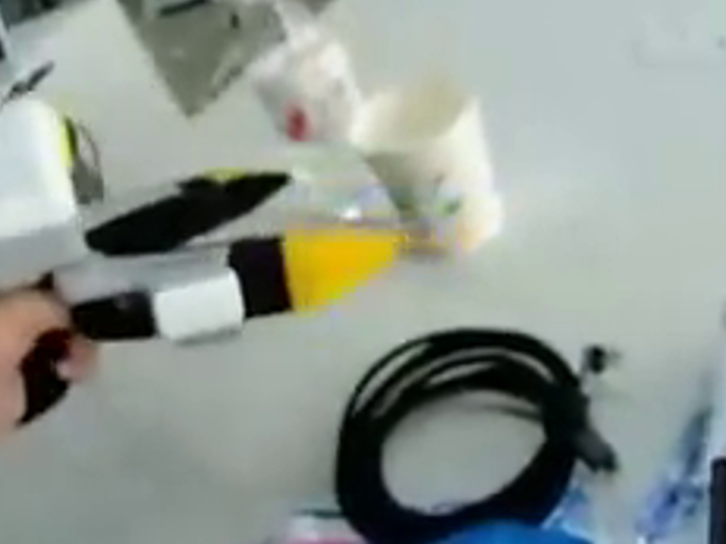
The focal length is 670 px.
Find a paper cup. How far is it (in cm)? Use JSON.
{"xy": [435, 193], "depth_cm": 33.0}
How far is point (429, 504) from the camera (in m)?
0.241
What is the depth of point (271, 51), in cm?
38.0
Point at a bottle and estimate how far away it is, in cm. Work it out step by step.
Position in the image: (300, 67)
Edge pixels: (248, 76), (321, 28)
Size in pixels = sqrt((321 - 248)^2 + (76 - 28)^2) = 87 px
True size: about 5.1 cm
Distance from the camera = focal length * true size / size in pixels = 670 * 5.1 / 87 = 39.3 cm
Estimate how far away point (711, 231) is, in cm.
28.3
